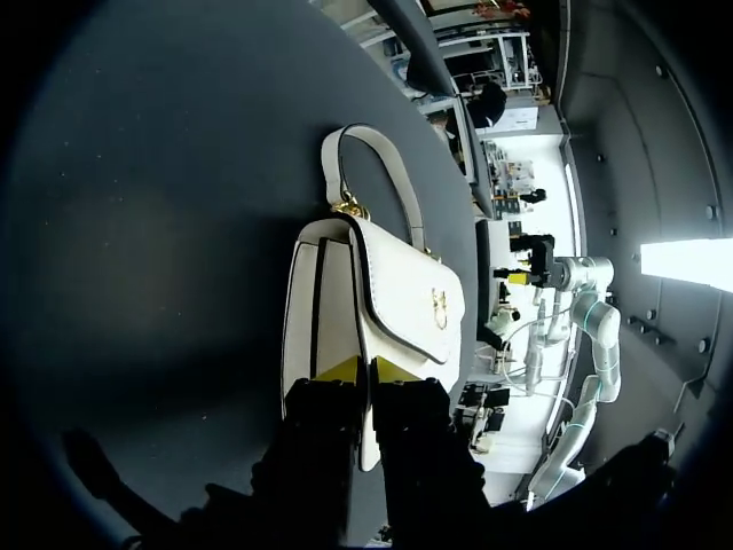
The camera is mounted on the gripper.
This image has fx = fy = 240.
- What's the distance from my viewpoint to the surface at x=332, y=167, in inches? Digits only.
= 6.1
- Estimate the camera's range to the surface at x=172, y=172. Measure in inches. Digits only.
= 3.0
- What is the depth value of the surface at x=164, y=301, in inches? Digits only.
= 3.0
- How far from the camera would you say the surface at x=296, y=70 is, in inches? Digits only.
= 5.2
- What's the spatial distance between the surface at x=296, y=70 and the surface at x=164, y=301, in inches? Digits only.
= 7.0
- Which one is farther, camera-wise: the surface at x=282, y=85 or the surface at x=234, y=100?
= surface at x=282, y=85
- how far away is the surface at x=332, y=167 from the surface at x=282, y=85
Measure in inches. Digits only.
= 2.9
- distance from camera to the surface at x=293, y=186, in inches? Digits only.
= 5.5
